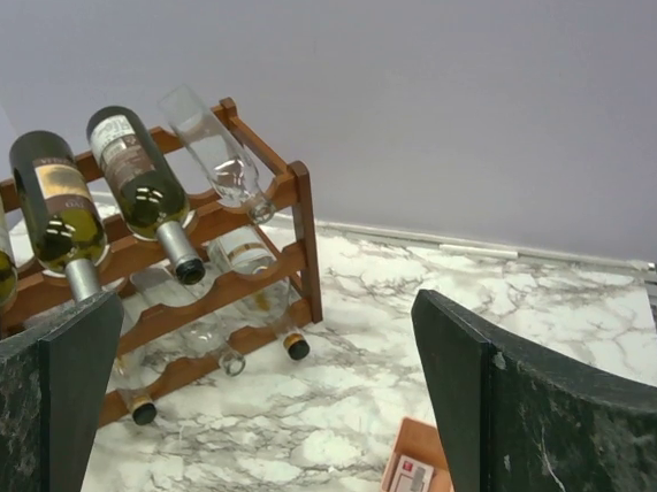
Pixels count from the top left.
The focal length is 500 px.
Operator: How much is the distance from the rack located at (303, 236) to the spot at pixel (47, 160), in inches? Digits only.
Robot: 12.2
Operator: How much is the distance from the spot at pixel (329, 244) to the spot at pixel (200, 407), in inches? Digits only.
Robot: 13.7
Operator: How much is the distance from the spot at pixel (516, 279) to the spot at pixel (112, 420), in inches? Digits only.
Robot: 24.1
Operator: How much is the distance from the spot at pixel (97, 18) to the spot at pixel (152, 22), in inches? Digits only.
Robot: 3.9
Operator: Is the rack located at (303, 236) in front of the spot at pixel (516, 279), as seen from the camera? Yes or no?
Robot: yes
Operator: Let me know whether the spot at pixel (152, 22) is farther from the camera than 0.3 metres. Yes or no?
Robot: yes
